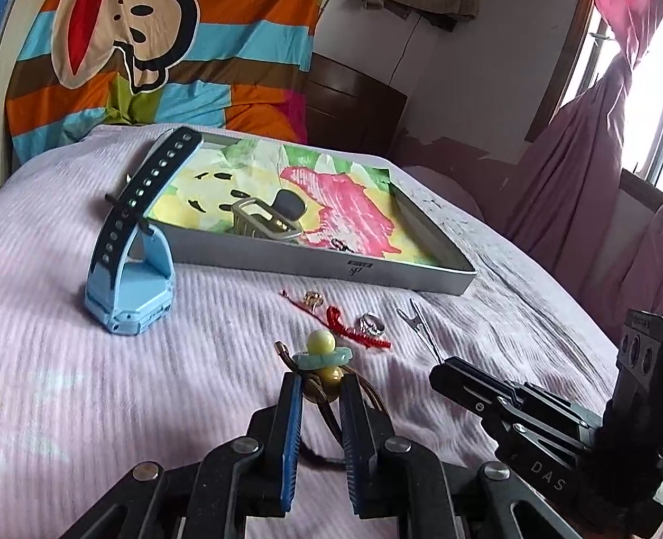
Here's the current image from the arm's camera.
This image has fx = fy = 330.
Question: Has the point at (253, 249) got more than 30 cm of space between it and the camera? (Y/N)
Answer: N

